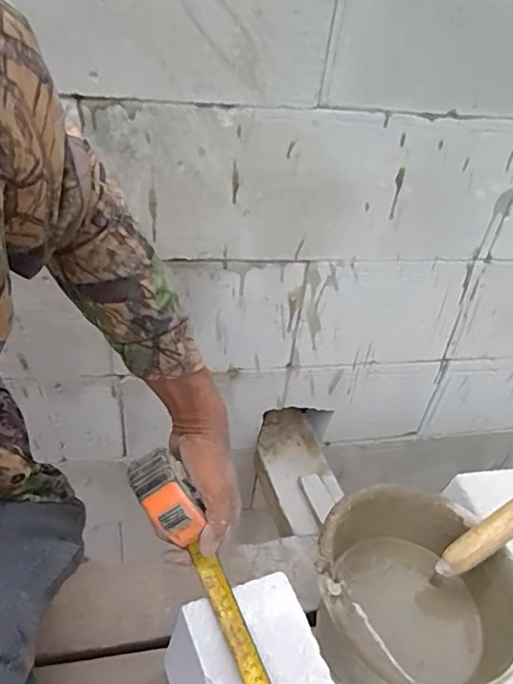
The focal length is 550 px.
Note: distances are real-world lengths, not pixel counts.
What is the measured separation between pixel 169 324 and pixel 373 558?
41.1 centimetres

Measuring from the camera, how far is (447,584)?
63.8 centimetres

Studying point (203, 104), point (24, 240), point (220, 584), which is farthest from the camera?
point (203, 104)

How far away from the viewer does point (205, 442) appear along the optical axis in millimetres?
470

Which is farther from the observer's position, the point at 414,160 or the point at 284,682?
the point at 414,160

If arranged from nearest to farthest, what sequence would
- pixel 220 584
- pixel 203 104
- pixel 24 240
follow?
pixel 24 240 < pixel 220 584 < pixel 203 104

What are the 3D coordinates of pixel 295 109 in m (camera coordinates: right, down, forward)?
(0.046, -0.273, 0.727)

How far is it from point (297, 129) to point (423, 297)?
36.1 cm

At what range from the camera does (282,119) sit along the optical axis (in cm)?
72.9

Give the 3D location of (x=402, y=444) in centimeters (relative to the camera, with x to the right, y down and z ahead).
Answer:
(31.4, 23.0, 117.0)

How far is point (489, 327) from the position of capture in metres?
1.030

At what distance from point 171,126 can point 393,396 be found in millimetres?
642

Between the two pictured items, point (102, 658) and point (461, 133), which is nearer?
point (102, 658)

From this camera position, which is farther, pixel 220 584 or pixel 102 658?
pixel 102 658

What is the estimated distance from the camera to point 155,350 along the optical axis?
462mm

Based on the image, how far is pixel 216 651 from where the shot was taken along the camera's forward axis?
0.400 metres

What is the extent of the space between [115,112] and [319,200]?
0.286m

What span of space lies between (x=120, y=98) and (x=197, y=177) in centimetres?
12.5

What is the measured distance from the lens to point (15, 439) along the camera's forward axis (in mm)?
407

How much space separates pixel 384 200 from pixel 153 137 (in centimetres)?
32.8

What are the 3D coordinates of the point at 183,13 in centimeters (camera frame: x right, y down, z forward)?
(-7.9, -33.7, 64.7)

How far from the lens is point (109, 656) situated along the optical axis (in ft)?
1.873

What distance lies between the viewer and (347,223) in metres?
0.831
